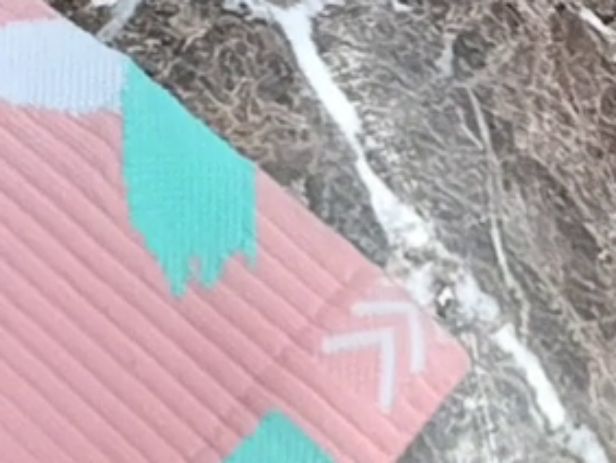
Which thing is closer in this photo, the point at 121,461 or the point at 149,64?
the point at 121,461

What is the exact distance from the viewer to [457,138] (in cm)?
15.5

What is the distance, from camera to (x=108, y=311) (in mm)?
125

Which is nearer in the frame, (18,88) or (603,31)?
(18,88)

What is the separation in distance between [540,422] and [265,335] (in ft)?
0.199

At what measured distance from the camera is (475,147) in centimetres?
15.5

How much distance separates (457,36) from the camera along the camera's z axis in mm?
161

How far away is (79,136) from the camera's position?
131 millimetres

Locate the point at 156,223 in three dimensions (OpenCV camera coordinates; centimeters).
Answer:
(-2.7, -0.1, 13.0)

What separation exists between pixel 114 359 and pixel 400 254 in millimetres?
59

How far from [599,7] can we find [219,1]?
0.092m

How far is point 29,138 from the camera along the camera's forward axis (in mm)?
129

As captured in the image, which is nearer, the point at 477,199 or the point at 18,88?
the point at 18,88

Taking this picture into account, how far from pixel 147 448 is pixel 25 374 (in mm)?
25

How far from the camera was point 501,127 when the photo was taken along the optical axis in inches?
6.20

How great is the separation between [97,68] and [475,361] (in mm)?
92

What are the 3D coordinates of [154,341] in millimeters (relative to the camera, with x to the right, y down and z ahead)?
(-26, 19, 125)

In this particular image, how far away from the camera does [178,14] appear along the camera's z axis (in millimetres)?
152

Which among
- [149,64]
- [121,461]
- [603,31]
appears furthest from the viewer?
[603,31]

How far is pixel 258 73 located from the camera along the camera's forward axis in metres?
0.151

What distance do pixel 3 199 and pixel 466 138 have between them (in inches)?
3.68

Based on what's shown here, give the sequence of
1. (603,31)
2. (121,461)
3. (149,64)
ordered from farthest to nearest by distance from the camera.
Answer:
(603,31) > (149,64) > (121,461)

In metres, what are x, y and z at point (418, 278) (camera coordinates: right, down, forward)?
(0.022, 0.009, 0.146)
